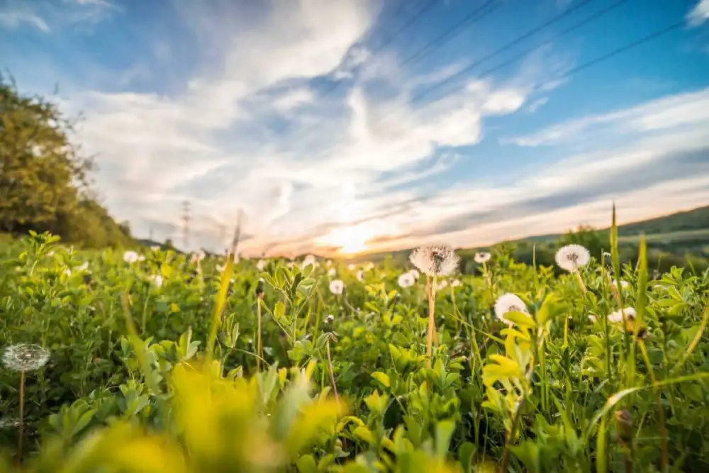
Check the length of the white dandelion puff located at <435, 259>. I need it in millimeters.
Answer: roughly 43 mm
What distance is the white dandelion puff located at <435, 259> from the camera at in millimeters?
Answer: roughly 463 mm
